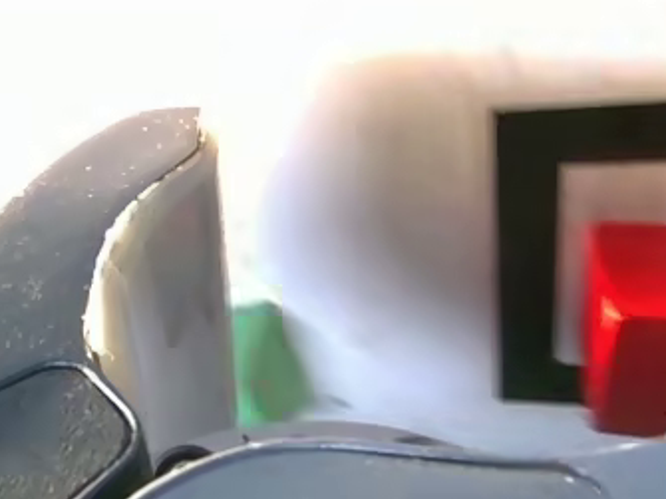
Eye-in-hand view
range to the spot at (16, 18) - 21 centimeters
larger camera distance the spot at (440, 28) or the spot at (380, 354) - The spot at (380, 354)
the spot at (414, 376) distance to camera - 27 centimeters
